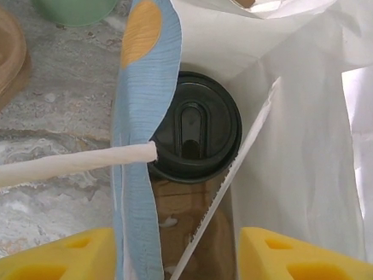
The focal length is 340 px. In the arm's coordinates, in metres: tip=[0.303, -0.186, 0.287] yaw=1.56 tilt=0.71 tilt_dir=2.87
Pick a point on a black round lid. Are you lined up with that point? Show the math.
Black round lid: at (194, 125)
Going straight down, the gripper lands at: (120, 212)
Error right in the picture ≈ 0.045 m
Error up in the picture ≈ 0.066 m
Picture right, in the arm's axes = (cos(yaw), sin(yaw)) = (cos(1.56), sin(1.56)) = (0.011, 1.000)
Picture up, in the arm's axes = (-sin(yaw), cos(yaw)) = (-1.000, 0.011)
Move = error right × picture right + error up × picture up = 0.045 × (0.011, 1.000) + 0.066 × (-1.000, 0.011) = (-0.066, 0.046) m
Goal = tip + move = (0.303, -0.186) + (-0.066, 0.046) = (0.237, -0.140) m
Length of the move = √((-0.066)² + 0.046²) = 0.080 m
Lined up (within 0.02 m)? 0.080 ≥ 0.02, so no
